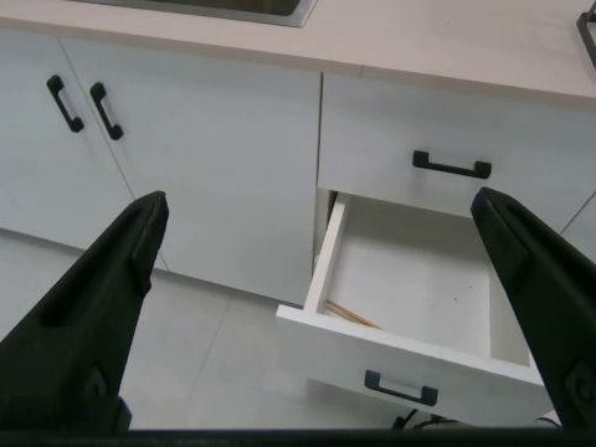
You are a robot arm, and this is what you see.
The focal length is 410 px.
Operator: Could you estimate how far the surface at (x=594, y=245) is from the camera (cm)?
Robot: Roughly 61.4 cm.
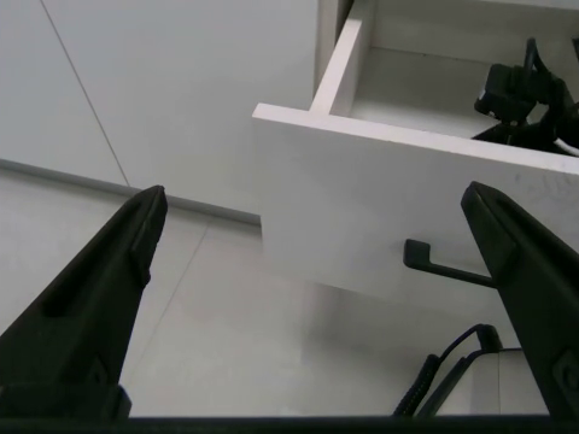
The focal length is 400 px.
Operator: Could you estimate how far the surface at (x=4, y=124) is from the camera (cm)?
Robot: Roughly 77.8 cm.
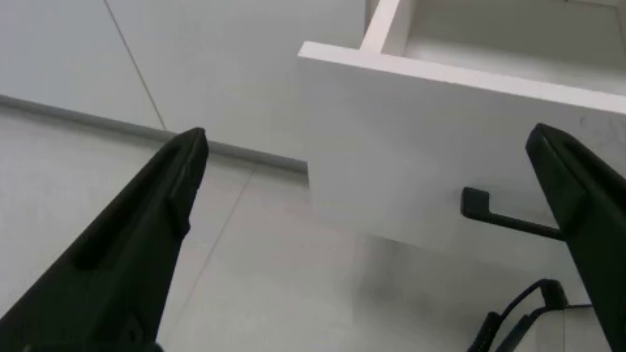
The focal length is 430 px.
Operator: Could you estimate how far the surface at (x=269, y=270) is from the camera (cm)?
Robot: Roughly 73.6 cm.
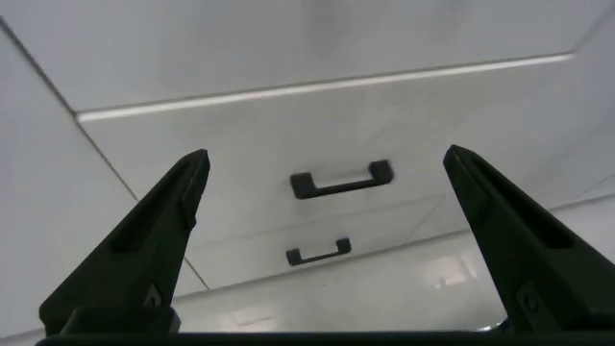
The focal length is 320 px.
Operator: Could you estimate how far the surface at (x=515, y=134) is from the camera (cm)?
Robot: Roughly 42.3 cm.
